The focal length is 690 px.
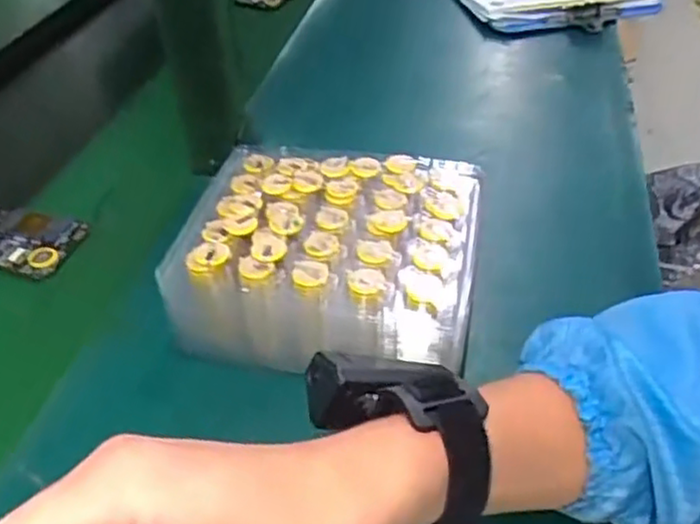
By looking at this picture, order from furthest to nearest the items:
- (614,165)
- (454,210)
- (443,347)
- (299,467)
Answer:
(614,165) > (454,210) > (443,347) > (299,467)

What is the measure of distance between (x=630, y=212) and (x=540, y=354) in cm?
31.6

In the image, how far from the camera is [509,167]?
1.912ft

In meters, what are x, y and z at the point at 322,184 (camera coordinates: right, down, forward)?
(-0.017, -0.048, 0.428)

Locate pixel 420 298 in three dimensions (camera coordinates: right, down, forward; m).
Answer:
(0.037, 0.019, 0.360)

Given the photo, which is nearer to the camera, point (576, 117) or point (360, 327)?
point (360, 327)

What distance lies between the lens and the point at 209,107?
51.8cm

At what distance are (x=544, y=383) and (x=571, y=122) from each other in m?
0.39

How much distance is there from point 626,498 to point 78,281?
0.38 metres

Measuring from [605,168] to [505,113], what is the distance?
10.1 cm

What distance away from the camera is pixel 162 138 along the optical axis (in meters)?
0.55

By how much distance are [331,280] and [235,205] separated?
0.09 m

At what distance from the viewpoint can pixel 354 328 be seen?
1.199ft

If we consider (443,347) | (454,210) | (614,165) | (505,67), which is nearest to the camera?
(443,347)

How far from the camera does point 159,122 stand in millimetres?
550

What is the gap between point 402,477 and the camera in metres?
0.25

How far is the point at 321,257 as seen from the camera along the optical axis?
383 mm

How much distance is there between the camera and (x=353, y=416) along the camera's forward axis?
0.31 meters

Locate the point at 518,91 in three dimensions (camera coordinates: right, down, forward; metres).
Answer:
(0.163, -0.165, 0.668)

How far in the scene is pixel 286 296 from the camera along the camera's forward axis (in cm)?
36.8

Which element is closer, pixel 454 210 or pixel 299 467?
pixel 299 467

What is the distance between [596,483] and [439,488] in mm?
83

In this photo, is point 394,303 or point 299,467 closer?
point 299,467
